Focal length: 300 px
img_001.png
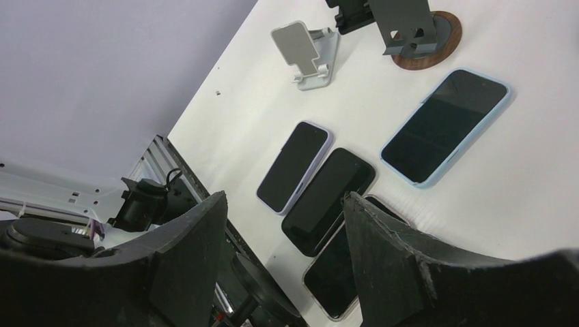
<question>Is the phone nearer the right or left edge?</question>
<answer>Right</answer>
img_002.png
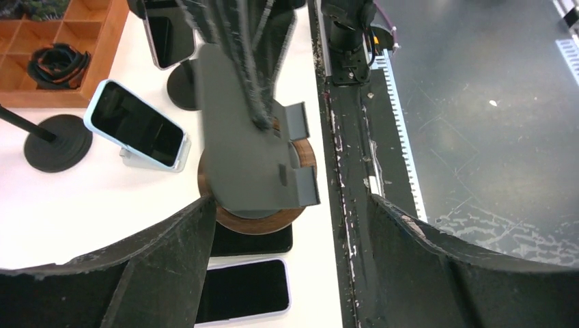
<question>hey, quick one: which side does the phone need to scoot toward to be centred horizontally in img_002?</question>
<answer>Right</answer>
